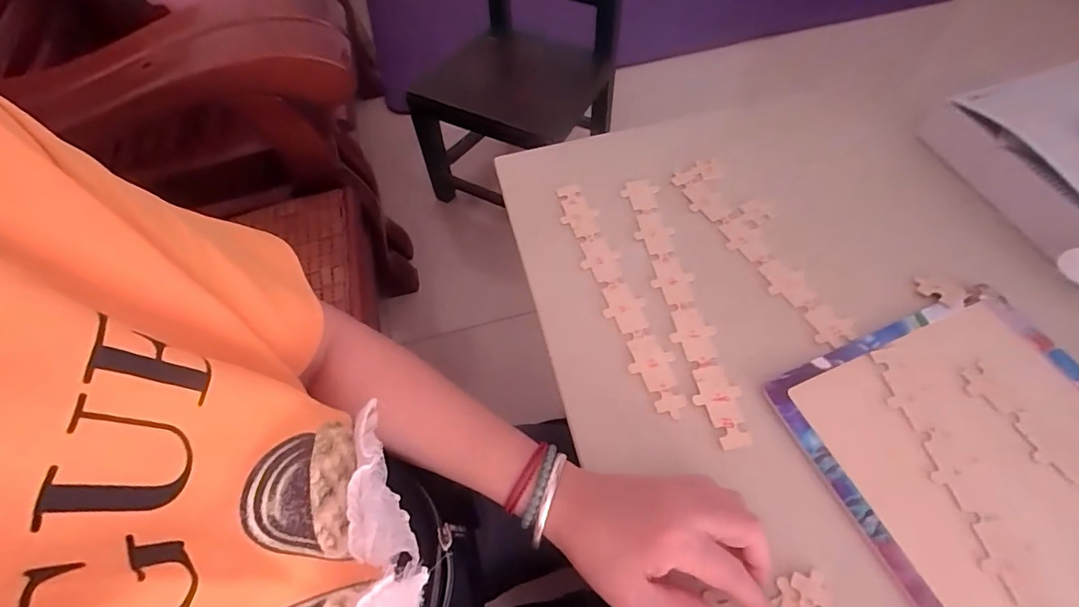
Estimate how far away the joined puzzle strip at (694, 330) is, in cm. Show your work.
Edges: (629, 181), (738, 448)
Real size ≈ 25.0 cm
Apparent size = √((738 − 629)² + (448 − 181)²) = 288 px
Focal length ≈ 490 px
Distance = focal length × real size ÷ apparent size = 490 × 25.0 ÷ 288 = 42.5 cm
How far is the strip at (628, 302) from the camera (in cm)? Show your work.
Edges: (558, 188), (680, 417)
Real size ≈ 23.1 cm
Apparent size = √((680 − 558)² + (417 − 188)²) = 259 px
Distance = focal length × real size ÷ apparent size = 490 × 23.1 ÷ 259 = 43.7 cm
